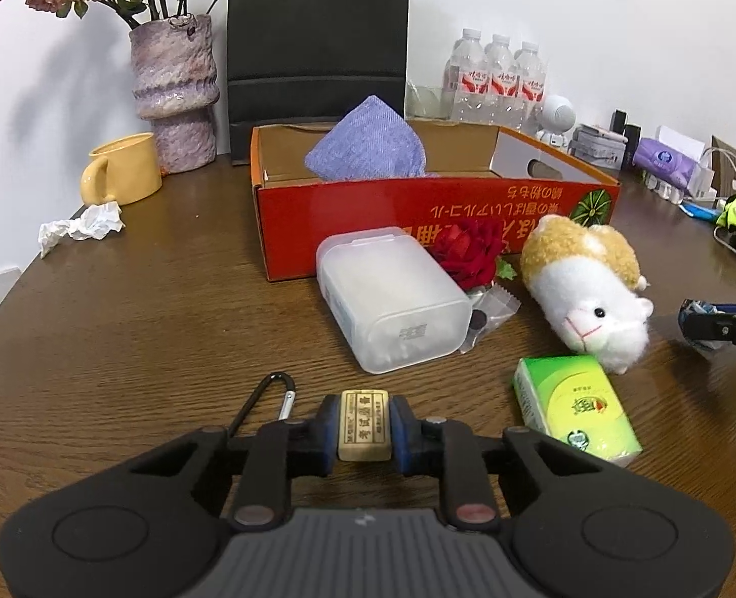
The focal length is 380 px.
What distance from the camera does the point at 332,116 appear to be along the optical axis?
50.2 centimetres

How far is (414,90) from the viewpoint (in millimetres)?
591

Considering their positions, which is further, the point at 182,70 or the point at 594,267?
the point at 182,70

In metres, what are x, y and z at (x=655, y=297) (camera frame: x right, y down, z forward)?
(0.260, -0.004, 0.270)

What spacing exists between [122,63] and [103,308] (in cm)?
50.7

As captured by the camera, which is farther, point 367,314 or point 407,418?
point 367,314

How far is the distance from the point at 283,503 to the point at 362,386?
5.10 inches

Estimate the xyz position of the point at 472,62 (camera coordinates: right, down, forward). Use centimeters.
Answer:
(17.9, -41.0, 54.5)

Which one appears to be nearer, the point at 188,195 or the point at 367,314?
the point at 367,314

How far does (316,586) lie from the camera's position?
1.63 inches

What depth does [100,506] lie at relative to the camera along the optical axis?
5.0 centimetres

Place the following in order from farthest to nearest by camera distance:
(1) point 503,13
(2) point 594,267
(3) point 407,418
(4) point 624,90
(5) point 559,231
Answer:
(4) point 624,90
(1) point 503,13
(5) point 559,231
(2) point 594,267
(3) point 407,418

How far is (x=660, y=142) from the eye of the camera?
553mm

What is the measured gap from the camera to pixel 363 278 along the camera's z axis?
0.195 meters

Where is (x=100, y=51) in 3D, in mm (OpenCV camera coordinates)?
(-454, -430, 419)

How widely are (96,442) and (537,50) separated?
82.1cm

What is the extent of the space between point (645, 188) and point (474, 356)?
0.685m

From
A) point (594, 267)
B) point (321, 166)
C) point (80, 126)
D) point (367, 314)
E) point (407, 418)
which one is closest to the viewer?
point (407, 418)

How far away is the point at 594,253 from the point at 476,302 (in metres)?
0.087

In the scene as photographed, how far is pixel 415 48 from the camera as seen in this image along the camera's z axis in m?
0.558

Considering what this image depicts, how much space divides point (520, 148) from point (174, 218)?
1.393 ft

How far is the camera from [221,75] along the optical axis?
494mm

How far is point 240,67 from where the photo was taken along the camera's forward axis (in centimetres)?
43.0
